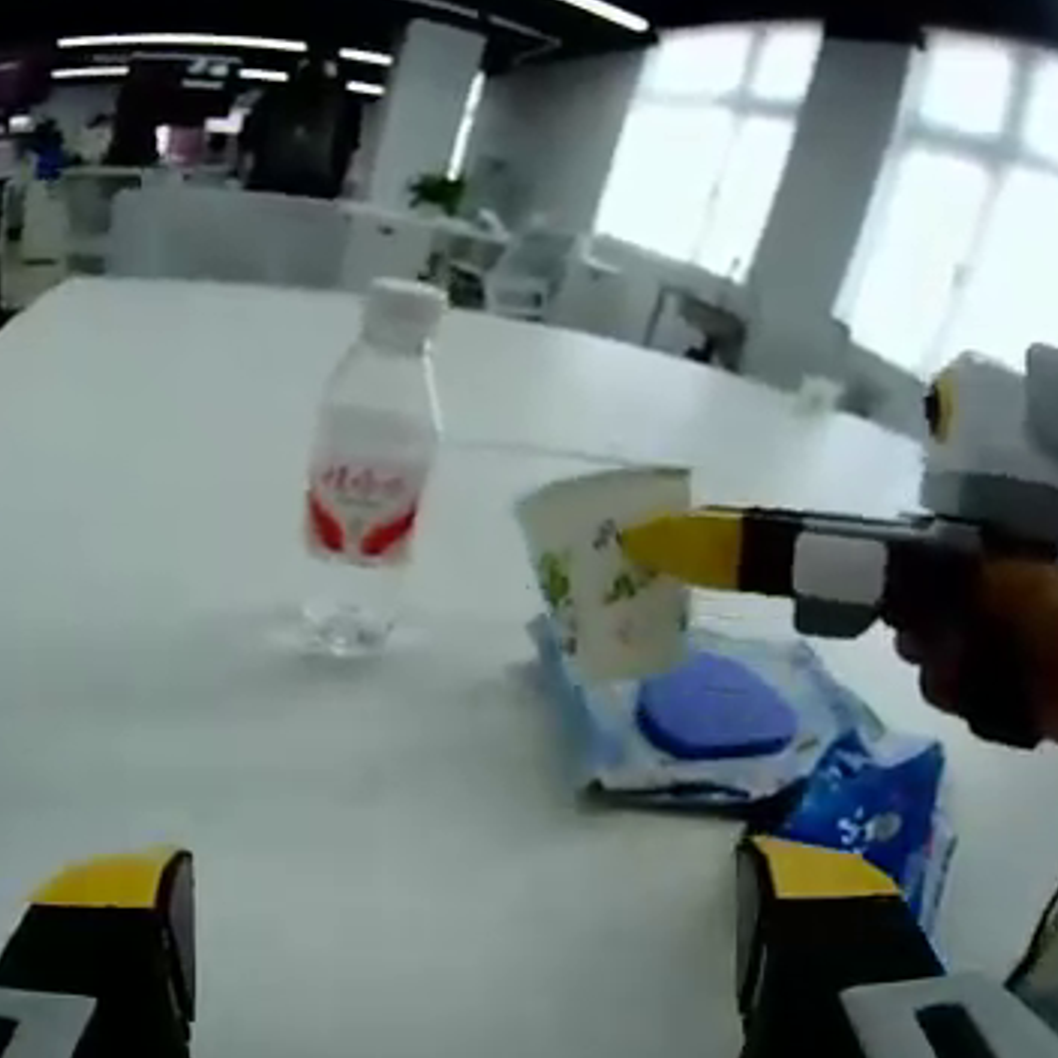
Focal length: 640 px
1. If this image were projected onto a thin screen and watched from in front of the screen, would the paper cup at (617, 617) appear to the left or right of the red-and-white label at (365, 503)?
right
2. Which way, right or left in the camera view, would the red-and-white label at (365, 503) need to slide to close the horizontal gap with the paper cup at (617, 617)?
right
